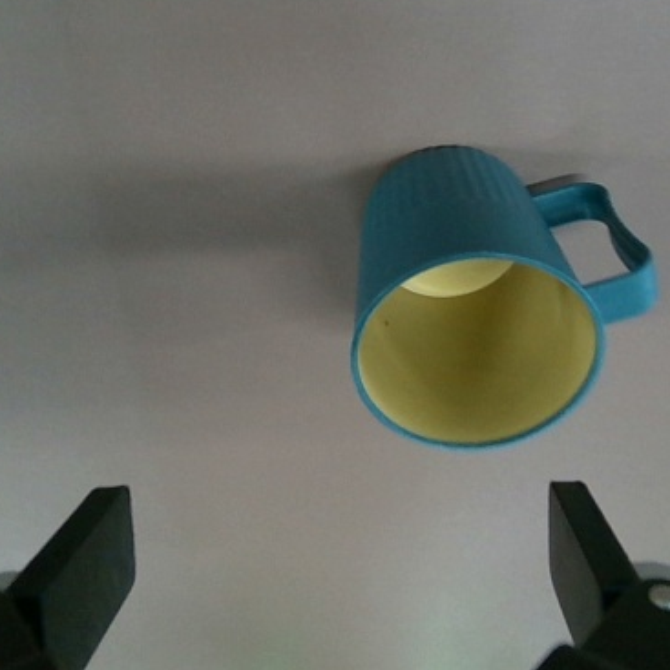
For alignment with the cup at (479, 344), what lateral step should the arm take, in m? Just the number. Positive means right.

0.049

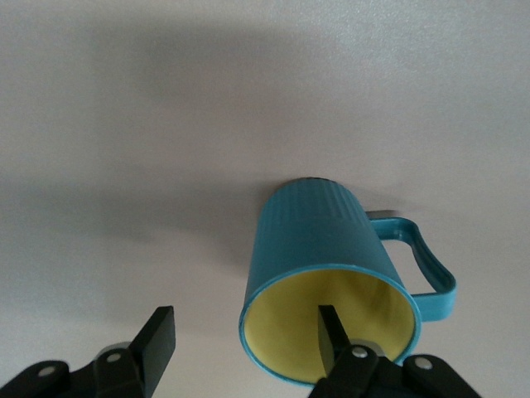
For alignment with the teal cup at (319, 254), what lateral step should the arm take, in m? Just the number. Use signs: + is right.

0.032

